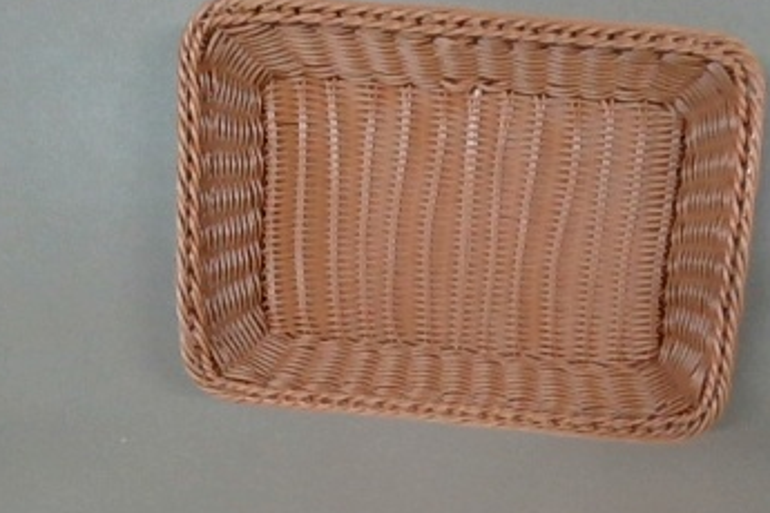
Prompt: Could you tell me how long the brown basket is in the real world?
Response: Around 34.4 centimetres.

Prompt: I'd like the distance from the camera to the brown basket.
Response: Around 57.8 centimetres.

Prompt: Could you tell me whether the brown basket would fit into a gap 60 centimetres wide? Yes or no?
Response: Yes.

